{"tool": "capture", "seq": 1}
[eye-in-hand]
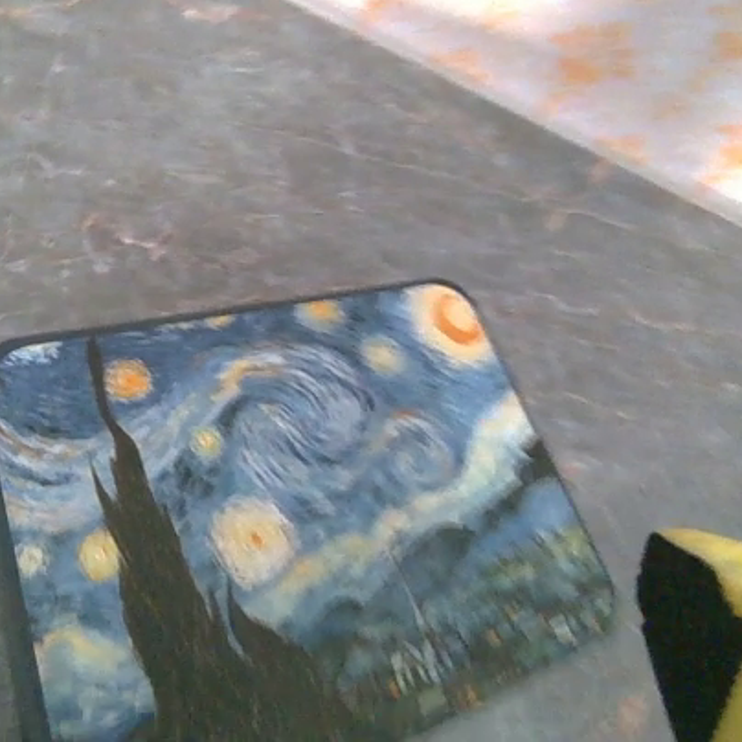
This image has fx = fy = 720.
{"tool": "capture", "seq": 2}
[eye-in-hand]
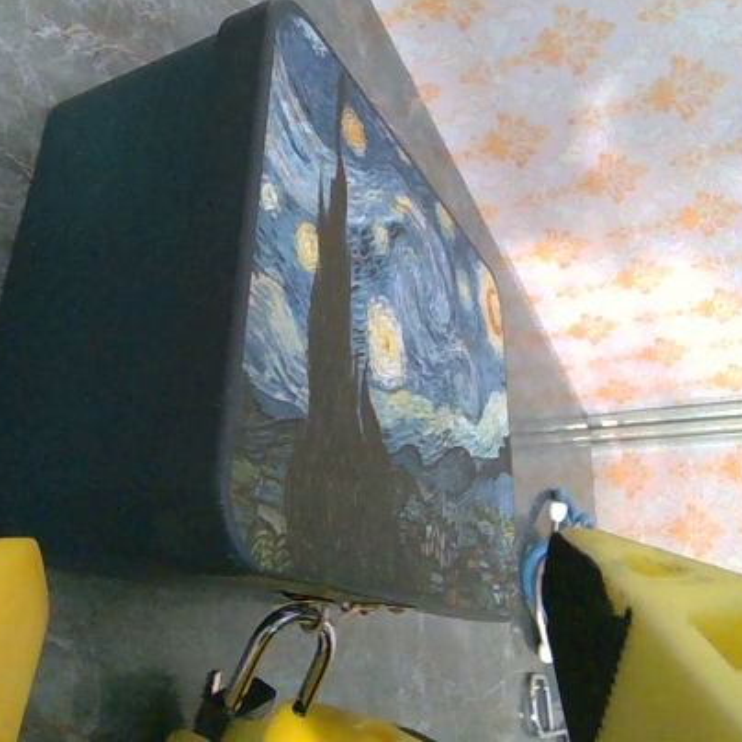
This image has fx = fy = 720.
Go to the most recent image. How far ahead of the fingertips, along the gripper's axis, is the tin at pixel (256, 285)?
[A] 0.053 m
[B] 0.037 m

[A]

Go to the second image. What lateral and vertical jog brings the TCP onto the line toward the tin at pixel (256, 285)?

0.007 m left, 0.016 m up

